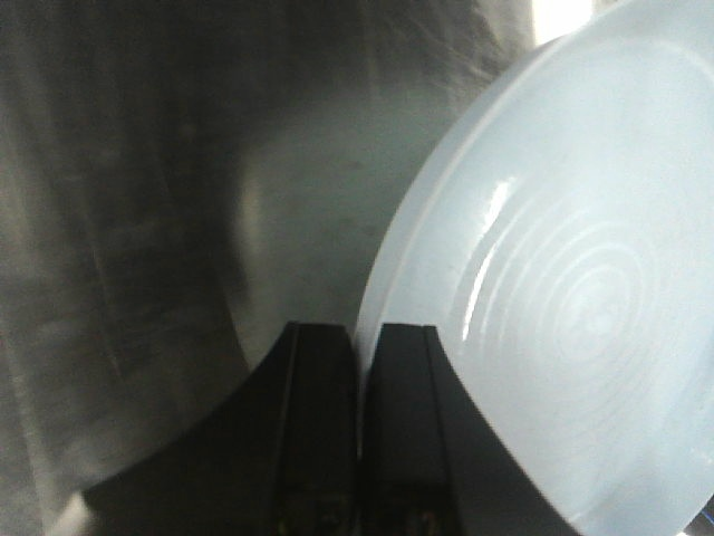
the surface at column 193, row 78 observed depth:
16.7 cm.
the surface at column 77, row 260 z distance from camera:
15.7 cm.
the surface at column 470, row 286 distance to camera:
13.5 cm.
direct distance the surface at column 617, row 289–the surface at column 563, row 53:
6.6 cm.
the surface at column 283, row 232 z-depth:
18.1 cm.
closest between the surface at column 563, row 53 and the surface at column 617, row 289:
The surface at column 563, row 53.
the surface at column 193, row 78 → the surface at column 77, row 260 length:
6.3 cm.
